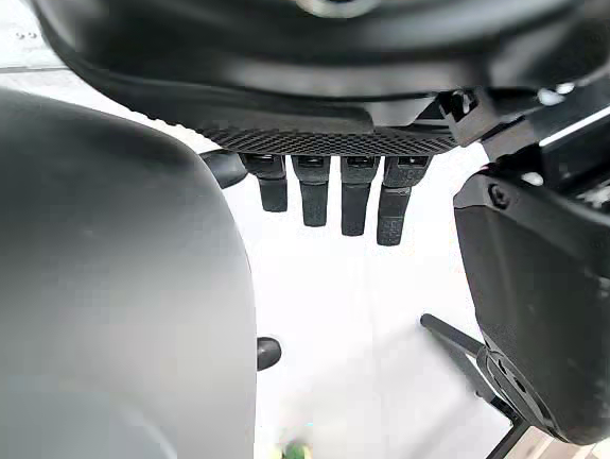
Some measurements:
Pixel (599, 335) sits 51 mm from the camera.
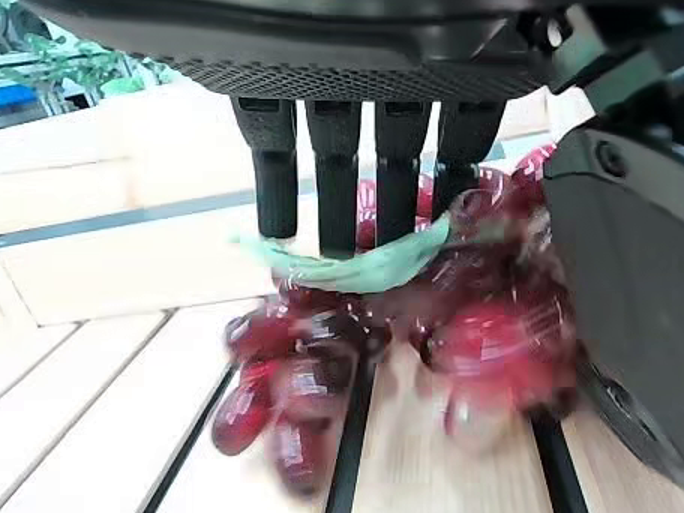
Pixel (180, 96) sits 261 mm from the camera.
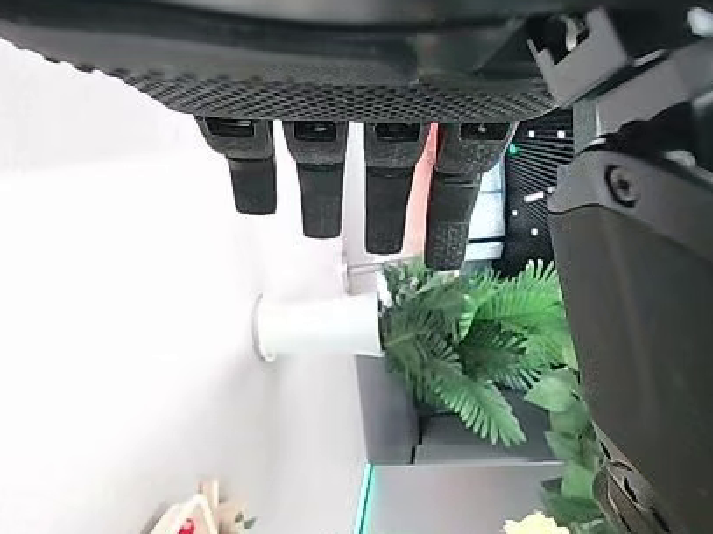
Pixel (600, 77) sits 61 mm from the camera.
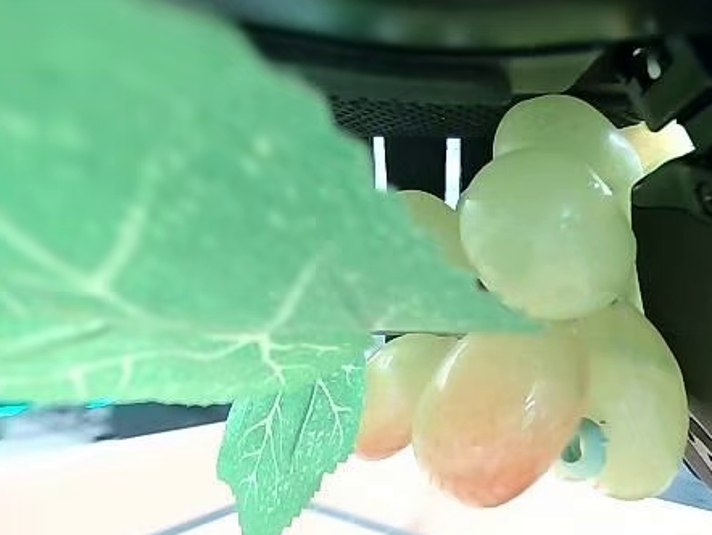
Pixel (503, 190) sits 71 mm from the camera.
